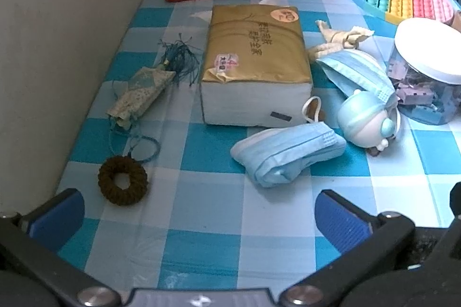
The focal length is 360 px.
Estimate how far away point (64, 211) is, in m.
0.11
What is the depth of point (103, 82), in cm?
38.7
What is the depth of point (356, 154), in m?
0.29
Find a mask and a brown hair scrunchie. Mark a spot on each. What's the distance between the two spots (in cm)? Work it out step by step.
Mask: pixel (274, 154), depth ≈ 25.9 cm
Brown hair scrunchie: pixel (115, 165), depth ≈ 28.0 cm
Gap in the image plane ≈ 12.5 cm
Depth gap = 28.0 - 25.9 = 2.1 cm
Straight-line distance = √(gap in the image plane² + depth gap²) = √(12.5² + 2.1²) = 12.7 cm
